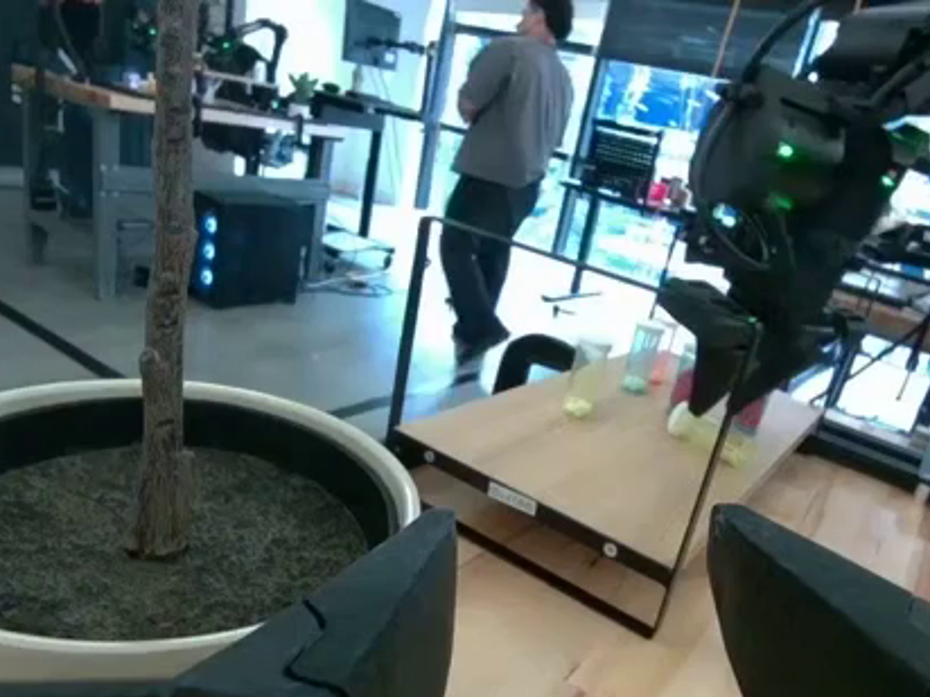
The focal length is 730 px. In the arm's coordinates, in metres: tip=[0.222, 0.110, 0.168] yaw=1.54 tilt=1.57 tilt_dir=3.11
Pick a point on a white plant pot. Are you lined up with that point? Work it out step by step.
White plant pot: pixel (80, 533)
Going straight down, the gripper lands: below the picture
Error right in the picture ≈ -0.109 m
Error up in the picture ≈ 0.067 m
Picture right, in the arm's axes = (cos(yaw), sin(yaw)) = (cos(1.54), sin(1.54)) = (0.031, 1.000)
Picture up, in the arm's axes = (-sin(yaw), cos(yaw)) = (-1.000, 0.031)
Move = error right · picture right + error up · picture up = -0.109 · (0.031, 1.000) + 0.067 · (-1.000, 0.031) = (-0.070, -0.107) m
Goal = tip + move = (0.222, 0.110) + (-0.070, -0.107) = (0.152, 0.003) m
Length of the move = √((-0.070)² + (-0.107)²) = 0.128 m
Lined up (within 0.02 m)? 0.128 ≥ 0.02, so no
